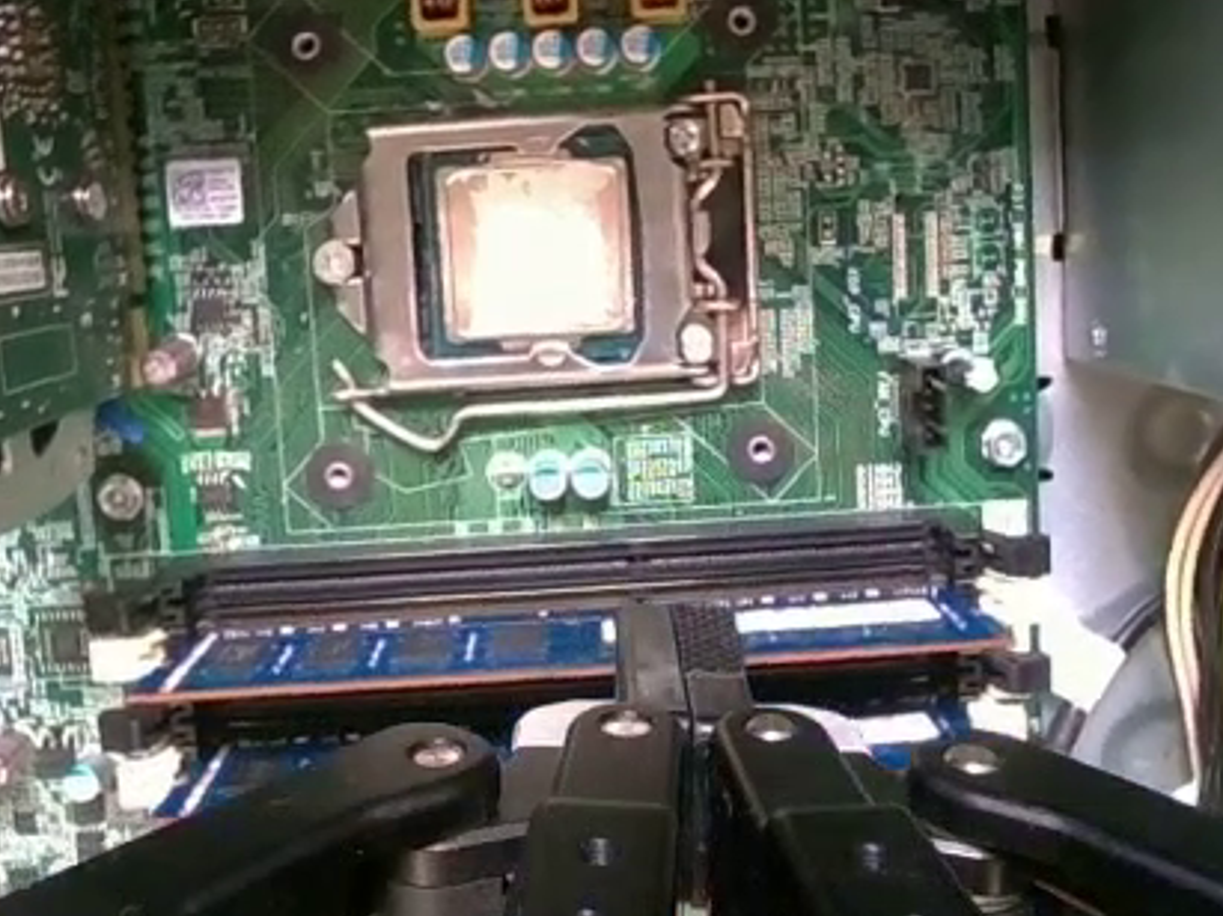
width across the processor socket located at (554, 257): 5.1 centimetres
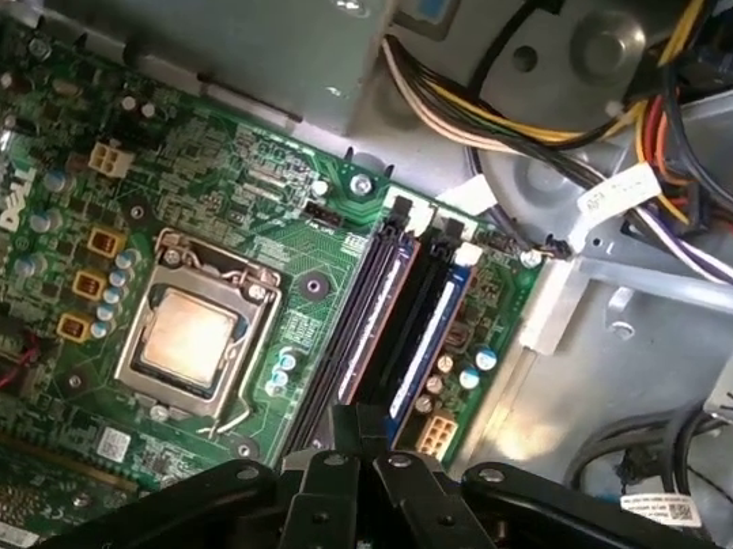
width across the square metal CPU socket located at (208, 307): 5.1 centimetres
